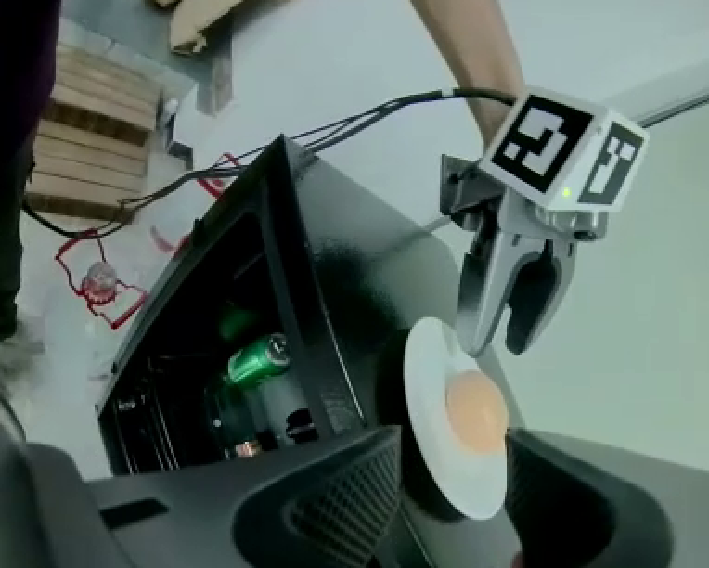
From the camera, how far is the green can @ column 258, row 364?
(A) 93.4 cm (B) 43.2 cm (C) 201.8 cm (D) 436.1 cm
(B) 43.2 cm
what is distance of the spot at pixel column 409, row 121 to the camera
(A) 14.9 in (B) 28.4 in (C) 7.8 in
(B) 28.4 in
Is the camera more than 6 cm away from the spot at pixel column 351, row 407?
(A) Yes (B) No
(A) Yes
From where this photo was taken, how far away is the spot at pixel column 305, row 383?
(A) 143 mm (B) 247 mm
(A) 143 mm
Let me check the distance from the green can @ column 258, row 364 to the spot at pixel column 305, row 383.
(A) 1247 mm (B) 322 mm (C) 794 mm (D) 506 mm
(B) 322 mm
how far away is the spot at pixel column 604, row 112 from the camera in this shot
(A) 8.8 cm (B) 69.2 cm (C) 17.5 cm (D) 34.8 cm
(A) 8.8 cm
